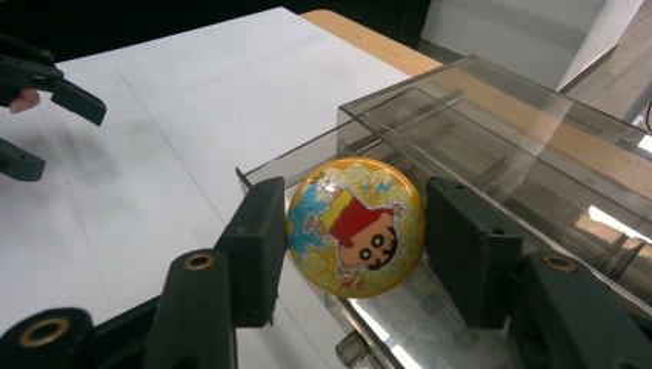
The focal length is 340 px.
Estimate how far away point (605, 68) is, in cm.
174.2
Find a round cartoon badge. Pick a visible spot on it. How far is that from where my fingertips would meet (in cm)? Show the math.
Where the fingertips would meet: at (351, 203), depth: about 11.2 cm
Round cartoon badge: at (355, 219), depth: about 8.6 cm
Forward = object depth - fingertip depth = 8.6 - 11.2 = -2.6 cm
Right of the fingertips: about -0.1 cm
Down from the fingertips: about 0.2 cm
Straight-line distance = sqrt(forward^2 + right^2 + down^2) = sqrt((-2.6)^2 + (-0.1)^2 + 0.2^2) = 2.6 cm
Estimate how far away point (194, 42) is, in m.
0.487
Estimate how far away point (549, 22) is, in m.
1.330
